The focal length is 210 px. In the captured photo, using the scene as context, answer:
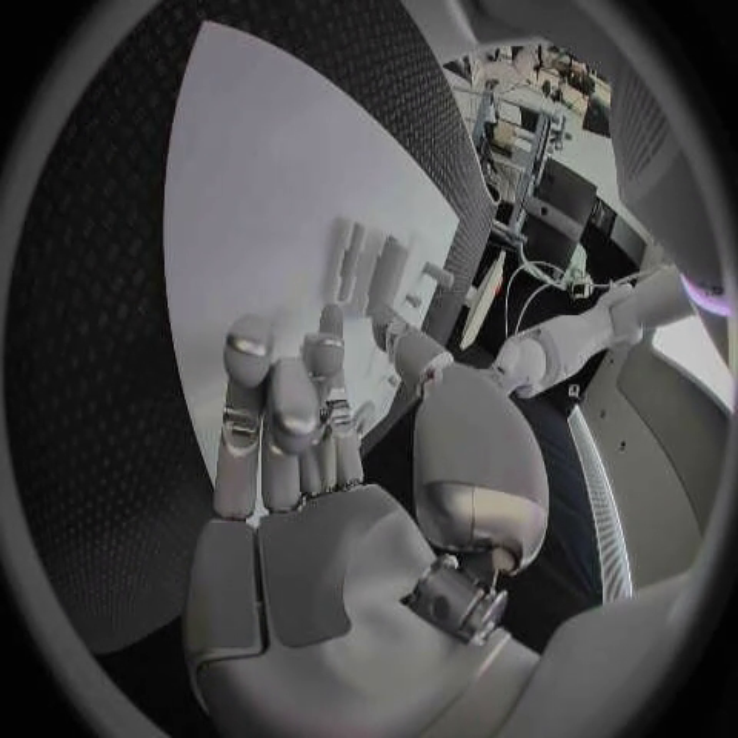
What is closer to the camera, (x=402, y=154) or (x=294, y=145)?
(x=294, y=145)

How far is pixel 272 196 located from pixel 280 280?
0.142 feet

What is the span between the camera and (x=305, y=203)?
4.24 inches

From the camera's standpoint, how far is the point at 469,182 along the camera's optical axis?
0.274 meters

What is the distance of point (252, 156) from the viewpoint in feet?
0.236

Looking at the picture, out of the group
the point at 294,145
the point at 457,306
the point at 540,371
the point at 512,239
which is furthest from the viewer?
the point at 512,239

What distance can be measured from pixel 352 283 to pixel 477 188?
1.144 ft

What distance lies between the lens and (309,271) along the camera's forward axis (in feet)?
0.448

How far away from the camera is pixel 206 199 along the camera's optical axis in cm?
6.7

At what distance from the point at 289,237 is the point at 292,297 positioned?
3.5 centimetres

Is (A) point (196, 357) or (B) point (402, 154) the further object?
(B) point (402, 154)

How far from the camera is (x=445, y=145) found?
0.179 meters

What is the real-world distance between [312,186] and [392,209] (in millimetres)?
89

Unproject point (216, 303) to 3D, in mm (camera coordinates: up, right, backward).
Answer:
(29, -82, -95)

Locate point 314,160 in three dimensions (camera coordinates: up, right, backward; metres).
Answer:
(0.098, -0.029, -0.096)

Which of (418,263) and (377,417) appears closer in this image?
(418,263)

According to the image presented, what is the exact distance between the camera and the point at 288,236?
11.1 cm

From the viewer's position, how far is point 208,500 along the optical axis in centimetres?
15.4

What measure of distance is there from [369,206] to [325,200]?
45 mm

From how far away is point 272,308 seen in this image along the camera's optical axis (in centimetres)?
12.8

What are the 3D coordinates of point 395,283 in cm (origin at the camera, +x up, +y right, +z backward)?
(6.0, 2.8, -17.3)

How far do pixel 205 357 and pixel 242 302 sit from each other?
36 mm

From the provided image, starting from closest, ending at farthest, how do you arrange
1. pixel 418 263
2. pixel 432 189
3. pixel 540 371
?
1. pixel 432 189
2. pixel 418 263
3. pixel 540 371
